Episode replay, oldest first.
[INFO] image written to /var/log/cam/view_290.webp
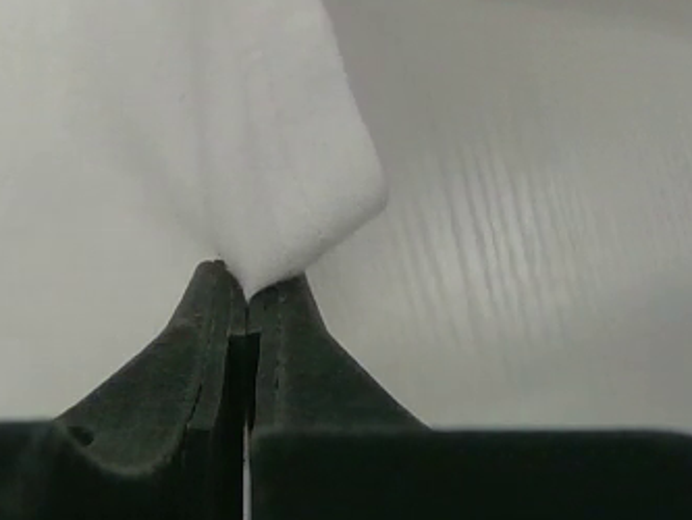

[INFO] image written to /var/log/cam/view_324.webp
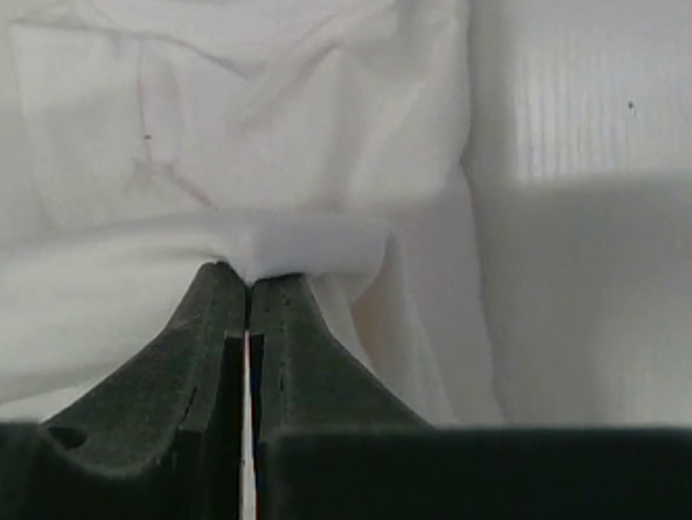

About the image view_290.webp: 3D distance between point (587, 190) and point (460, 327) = 7.0 centimeters
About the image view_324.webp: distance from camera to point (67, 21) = 36.5 centimeters
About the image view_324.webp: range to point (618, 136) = 25.3 centimeters
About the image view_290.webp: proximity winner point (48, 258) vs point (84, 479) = Point (84, 479)
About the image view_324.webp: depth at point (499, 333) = 28.1 centimeters
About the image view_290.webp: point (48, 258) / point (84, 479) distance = 29.3 centimeters
